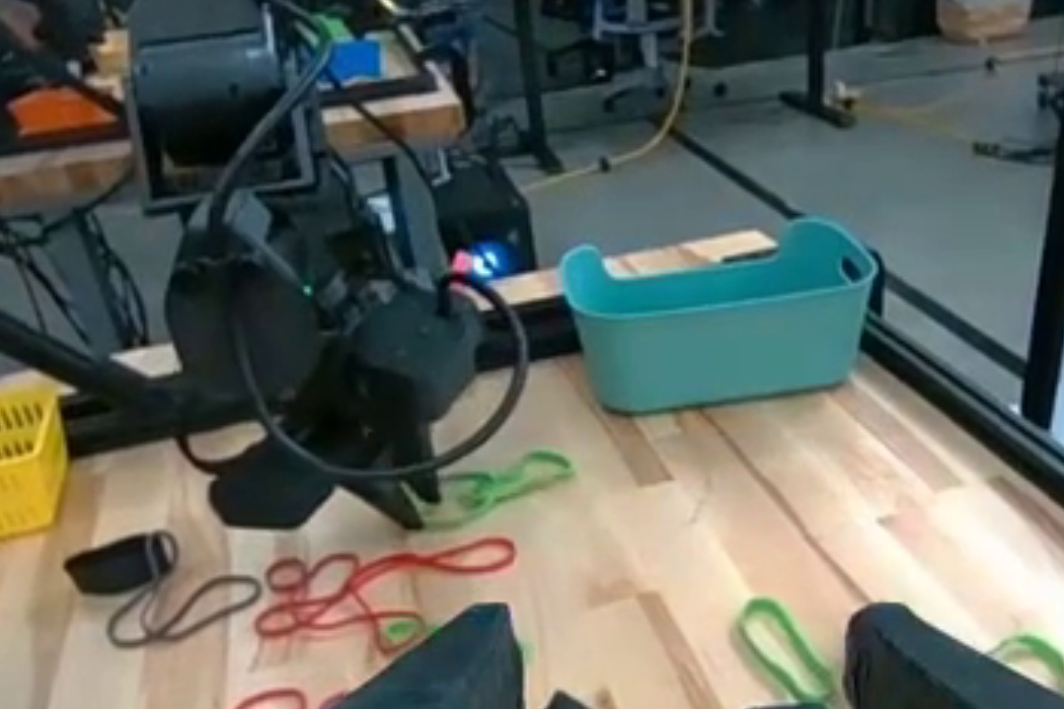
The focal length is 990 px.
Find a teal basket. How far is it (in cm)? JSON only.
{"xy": [728, 330], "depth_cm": 62.6}
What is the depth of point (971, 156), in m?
3.378
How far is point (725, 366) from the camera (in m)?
0.646
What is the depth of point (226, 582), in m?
0.545
